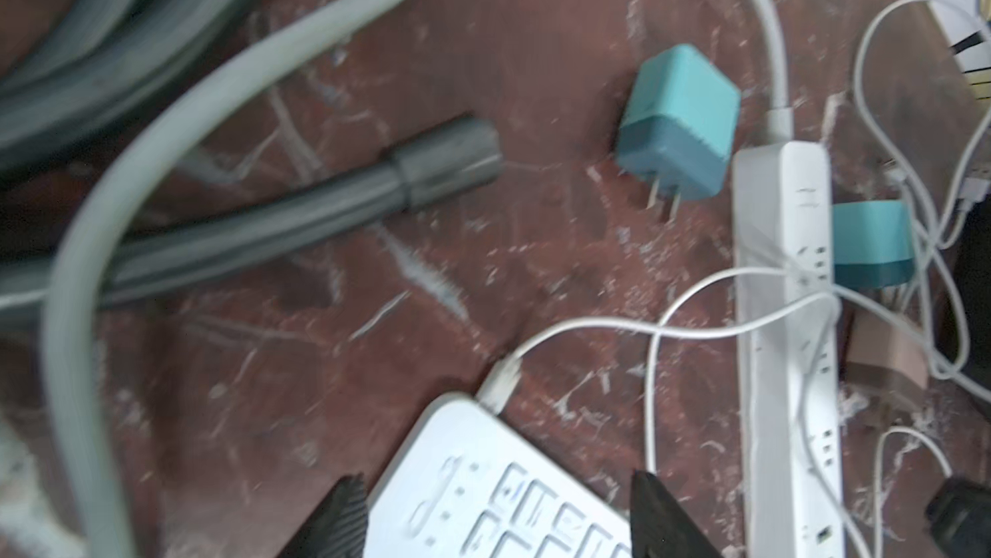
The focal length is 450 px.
To get to the white keyboard at (498, 549), what vertical direction in the photo does the teal charger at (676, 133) need to move in?
down
right or left: which way should the teal charger be moved, in this photo, to come into line with the gripper?
left
Across the image, toward the teal charger, which way does the white keyboard at (498, 549) need to go? Left or right?
right
Is a 7 centimeters forward movement of the gripper going to undershoot the teal charger with the fingertips? True or false?
true
